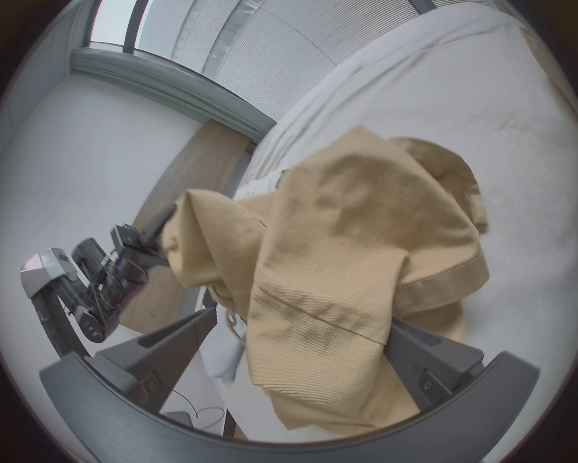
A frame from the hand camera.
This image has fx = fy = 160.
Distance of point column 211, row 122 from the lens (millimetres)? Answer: 1017 millimetres.
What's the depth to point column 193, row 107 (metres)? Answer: 0.897 metres.
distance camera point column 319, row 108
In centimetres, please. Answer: 44.4 centimetres.
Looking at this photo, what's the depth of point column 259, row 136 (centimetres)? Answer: 114.3 centimetres.
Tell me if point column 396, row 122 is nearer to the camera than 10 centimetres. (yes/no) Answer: No.
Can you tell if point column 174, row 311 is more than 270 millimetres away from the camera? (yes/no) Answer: Yes.
